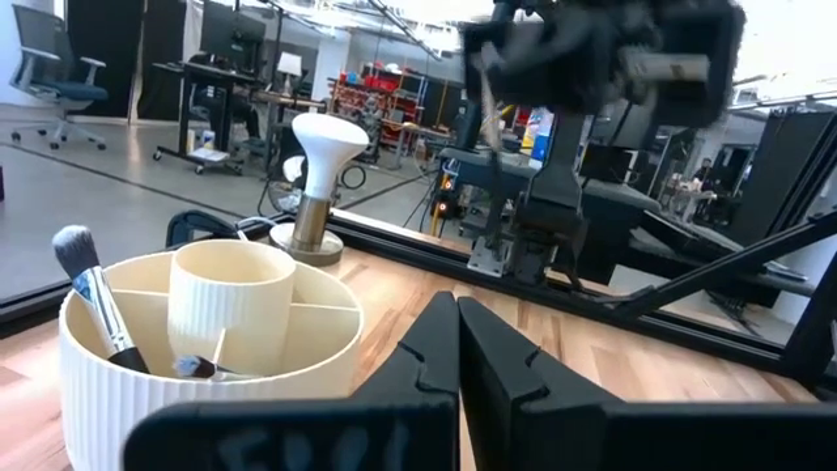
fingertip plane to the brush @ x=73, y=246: 9 centimeters
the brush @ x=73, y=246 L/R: Left
